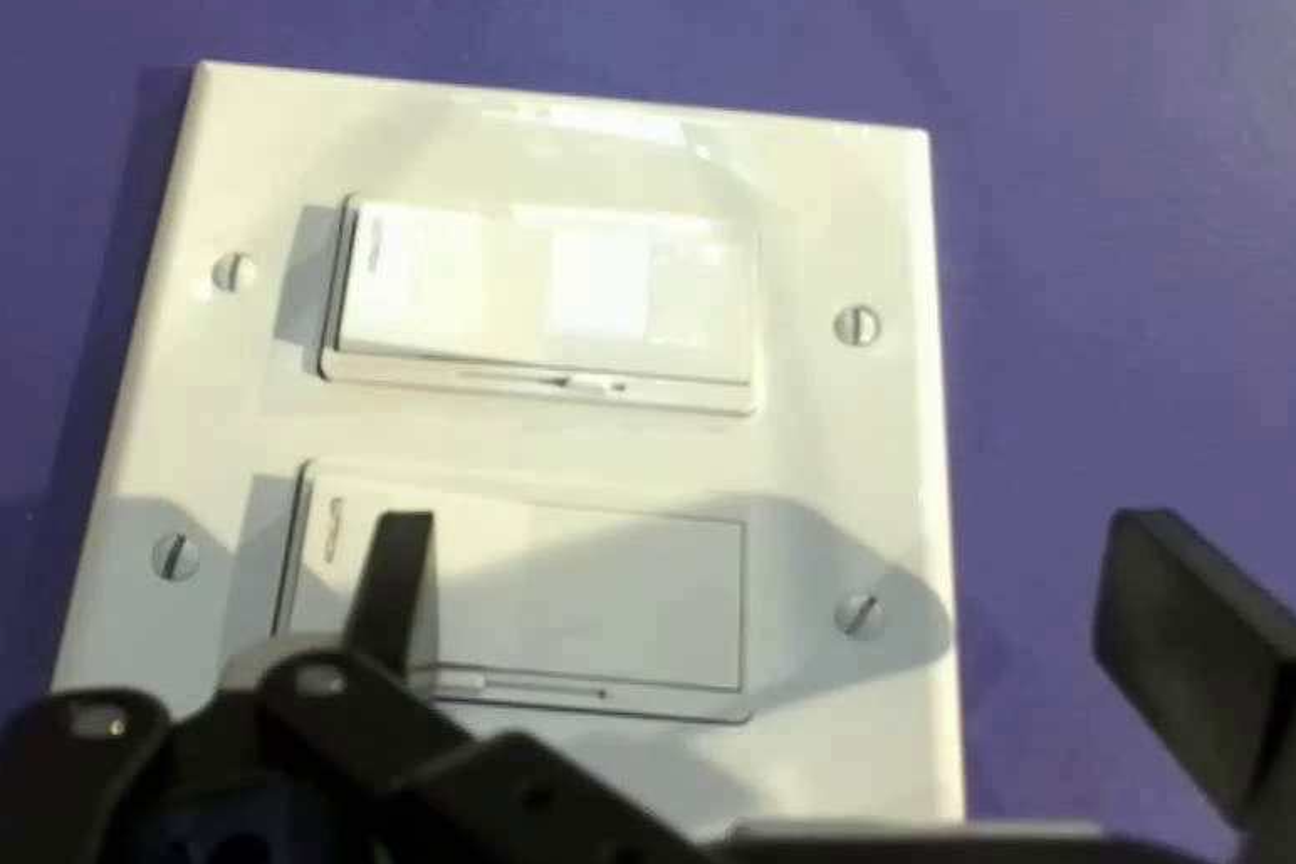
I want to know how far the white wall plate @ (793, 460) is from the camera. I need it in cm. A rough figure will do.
18 centimeters
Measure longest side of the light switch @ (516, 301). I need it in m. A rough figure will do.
0.06 meters
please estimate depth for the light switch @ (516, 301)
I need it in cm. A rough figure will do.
19 centimeters
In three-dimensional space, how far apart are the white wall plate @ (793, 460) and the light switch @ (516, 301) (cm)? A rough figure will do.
5 centimeters
